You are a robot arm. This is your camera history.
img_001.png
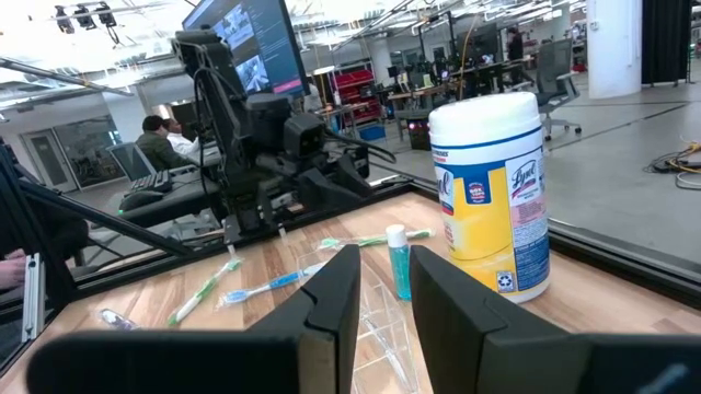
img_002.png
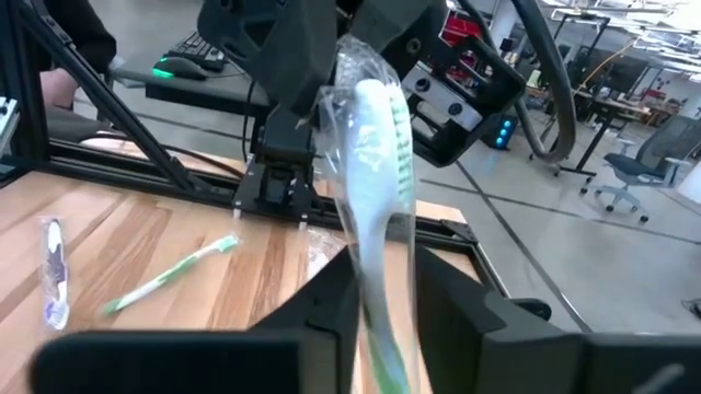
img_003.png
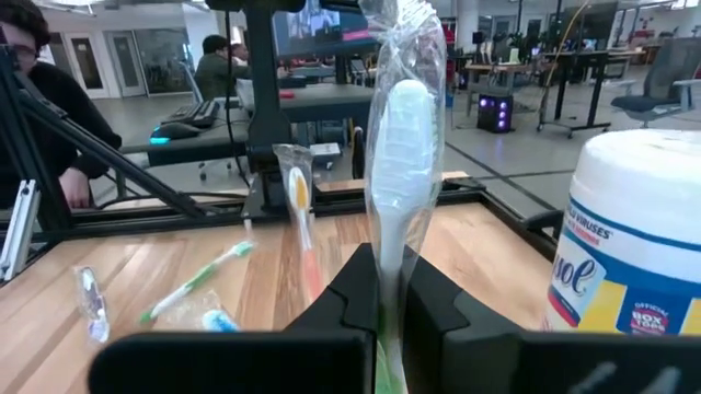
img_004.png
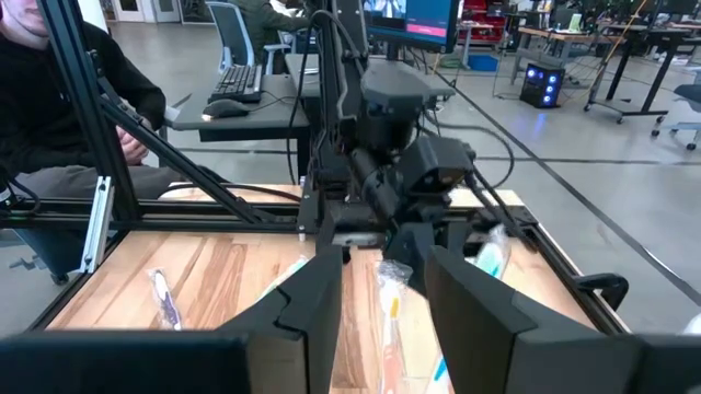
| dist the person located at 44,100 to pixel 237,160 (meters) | 1.9 |
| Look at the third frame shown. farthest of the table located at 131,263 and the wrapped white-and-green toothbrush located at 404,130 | table |
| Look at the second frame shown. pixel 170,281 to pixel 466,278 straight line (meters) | 0.4 |
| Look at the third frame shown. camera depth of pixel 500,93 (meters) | 5.0 |
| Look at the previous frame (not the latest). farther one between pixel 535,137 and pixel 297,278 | pixel 535,137 |
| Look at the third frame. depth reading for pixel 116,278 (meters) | 0.5 |
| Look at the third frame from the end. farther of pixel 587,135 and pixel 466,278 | pixel 587,135 |
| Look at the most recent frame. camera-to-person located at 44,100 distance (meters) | 1.0 |
